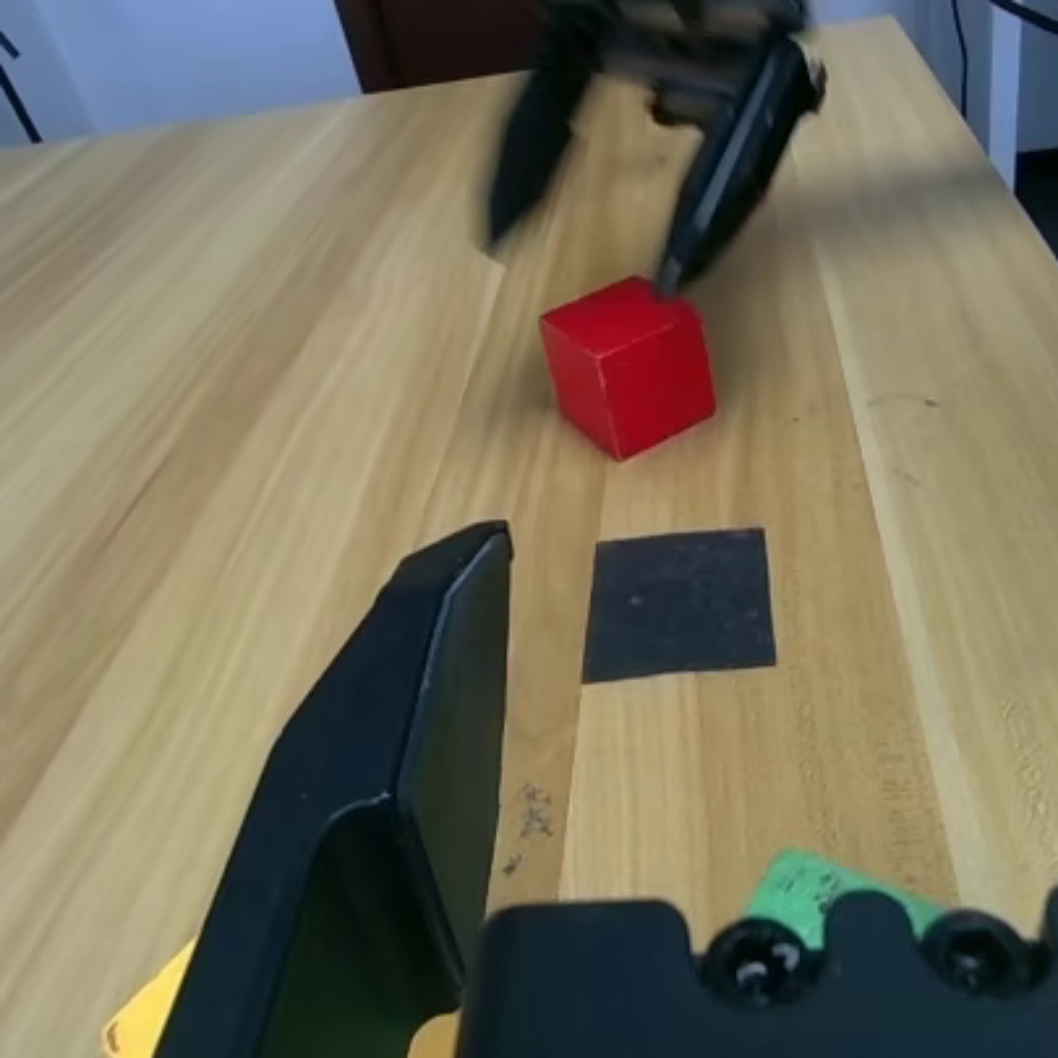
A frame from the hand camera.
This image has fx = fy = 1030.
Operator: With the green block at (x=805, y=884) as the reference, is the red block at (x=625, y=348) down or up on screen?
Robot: Up
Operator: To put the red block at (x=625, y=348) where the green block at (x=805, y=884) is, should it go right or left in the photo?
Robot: Right
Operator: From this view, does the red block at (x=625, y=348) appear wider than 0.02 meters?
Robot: Yes
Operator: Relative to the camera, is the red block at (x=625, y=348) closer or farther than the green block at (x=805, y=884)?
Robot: Farther
